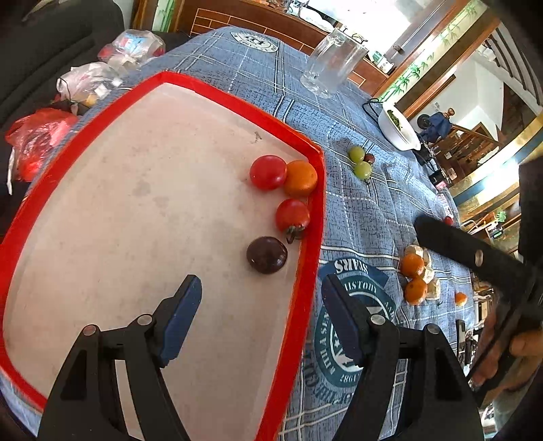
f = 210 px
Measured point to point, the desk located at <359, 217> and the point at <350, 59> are 30 centimeters apart.
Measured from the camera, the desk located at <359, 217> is 23 centimeters away.
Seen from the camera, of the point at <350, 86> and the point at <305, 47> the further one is the point at <305, 47>.
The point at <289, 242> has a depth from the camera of 17 centimeters.
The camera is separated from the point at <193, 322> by 12 centimeters.
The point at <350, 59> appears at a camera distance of 28 centimeters.
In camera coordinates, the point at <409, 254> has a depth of 23 centimeters.
